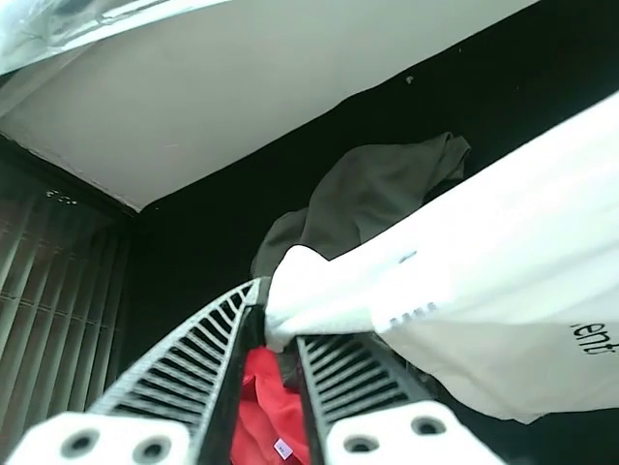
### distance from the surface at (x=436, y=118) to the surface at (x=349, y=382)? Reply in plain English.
52.5 cm

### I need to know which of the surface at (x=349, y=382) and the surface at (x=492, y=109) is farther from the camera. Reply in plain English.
The surface at (x=492, y=109), I'd say.

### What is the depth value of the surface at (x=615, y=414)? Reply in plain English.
Around 32.6 cm.

